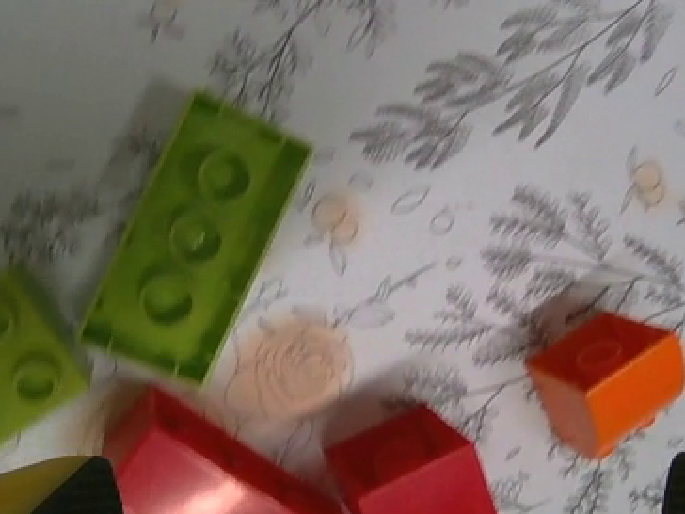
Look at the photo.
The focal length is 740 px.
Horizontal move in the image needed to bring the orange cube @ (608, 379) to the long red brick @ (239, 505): left.
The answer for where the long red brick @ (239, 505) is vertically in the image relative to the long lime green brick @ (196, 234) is down.
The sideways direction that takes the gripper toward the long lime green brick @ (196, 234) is left.
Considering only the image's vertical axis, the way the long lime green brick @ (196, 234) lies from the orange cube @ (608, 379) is up.
